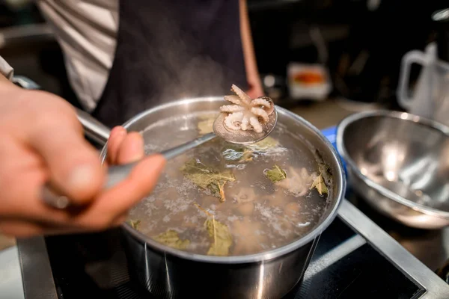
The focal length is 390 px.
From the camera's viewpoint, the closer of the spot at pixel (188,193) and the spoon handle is the spoon handle.
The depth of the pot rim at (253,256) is 307 millimetres.
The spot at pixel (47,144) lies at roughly 254 millimetres from the camera.
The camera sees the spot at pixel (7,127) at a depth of 262 millimetres.
